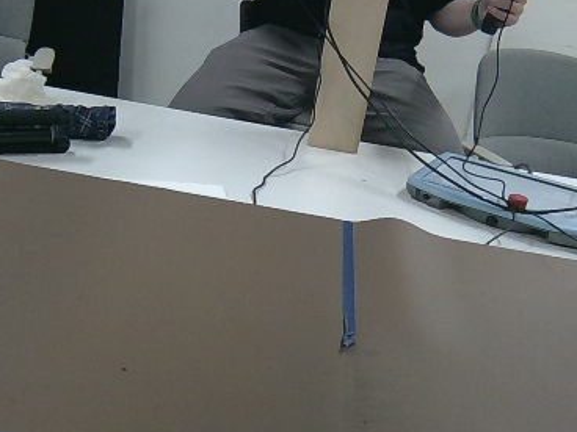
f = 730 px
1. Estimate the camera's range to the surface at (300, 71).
It's about 1.595 m away.
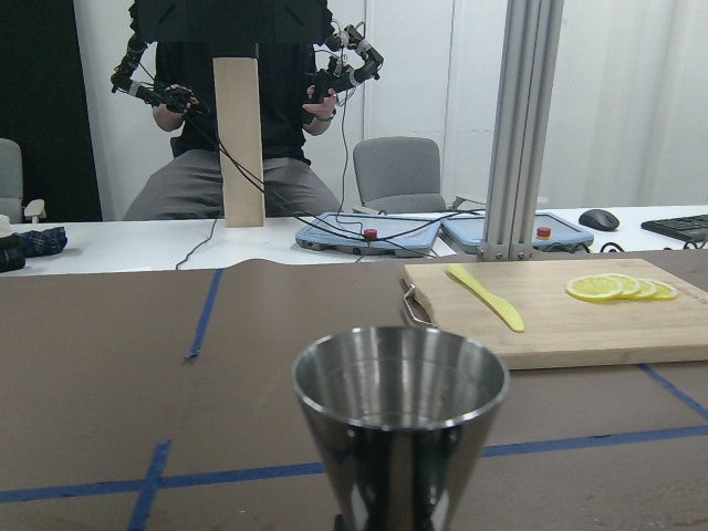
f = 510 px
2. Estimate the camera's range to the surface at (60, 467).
It's about 0.335 m away.
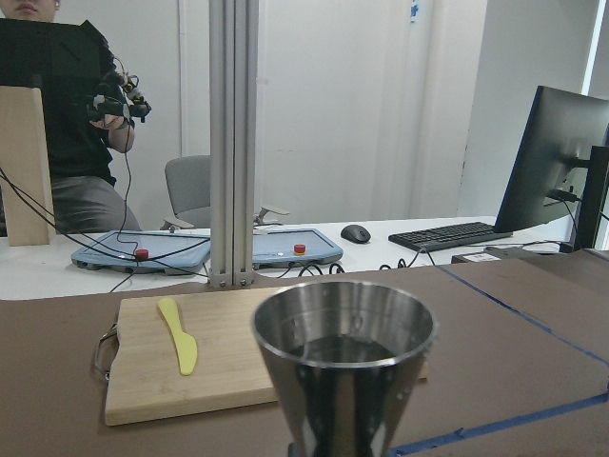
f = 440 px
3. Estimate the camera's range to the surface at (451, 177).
It's about 2.448 m away.
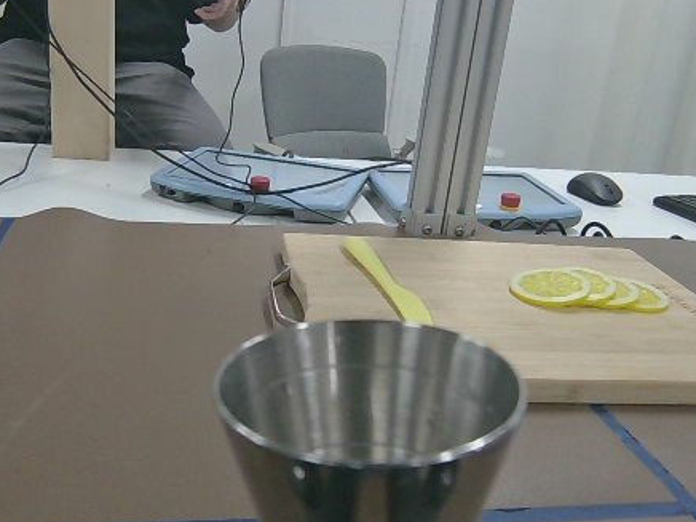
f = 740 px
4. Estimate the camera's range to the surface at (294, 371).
It's about 0.139 m away.
